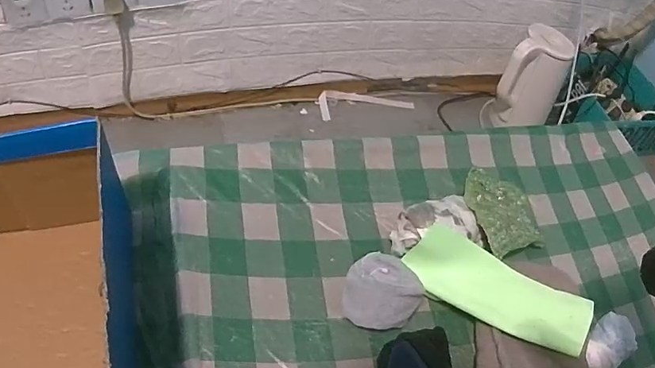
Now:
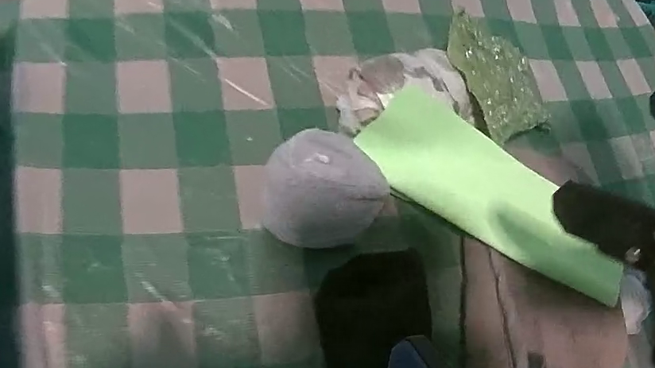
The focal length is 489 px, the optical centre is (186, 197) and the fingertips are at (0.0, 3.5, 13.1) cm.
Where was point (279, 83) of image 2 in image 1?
[351, 222]
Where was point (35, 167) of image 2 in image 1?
[192, 271]
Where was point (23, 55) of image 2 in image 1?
[176, 192]
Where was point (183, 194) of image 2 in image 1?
[290, 295]
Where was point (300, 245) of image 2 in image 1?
[368, 327]
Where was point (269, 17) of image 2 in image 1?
[344, 175]
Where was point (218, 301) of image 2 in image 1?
[314, 364]
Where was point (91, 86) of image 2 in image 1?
[225, 218]
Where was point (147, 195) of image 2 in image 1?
[266, 294]
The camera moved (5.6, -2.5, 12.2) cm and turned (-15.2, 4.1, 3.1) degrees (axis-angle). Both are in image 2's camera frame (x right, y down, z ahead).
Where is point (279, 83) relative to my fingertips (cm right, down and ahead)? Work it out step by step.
In image 1: (351, 222)
Lens distortion: too large to triangulate
Estimated depth ≈ 27.8 cm
Right of the camera ≈ 5.5 cm
Down from the camera ≈ -6.7 cm
From the fingertips = (right, down, depth) − fingertips = (5.5, -6.7, 27.8) − (0.0, 3.5, 13.1) = (5.5, -10.2, 14.7) cm
Would the fingertips close on that exact spot? no
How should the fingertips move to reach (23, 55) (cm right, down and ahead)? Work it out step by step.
In image 1: (176, 192)
Lens distortion: too large to triangulate
Estimated depth ≈ 26.6 cm
Right of the camera ≈ -9.5 cm
Down from the camera ≈ -8.3 cm
From the fingertips = (right, down, depth) − fingertips = (-9.5, -8.3, 26.6) − (0.0, 3.5, 13.1) = (-9.5, -11.8, 13.5) cm
Would the fingertips close on that exact spot? no
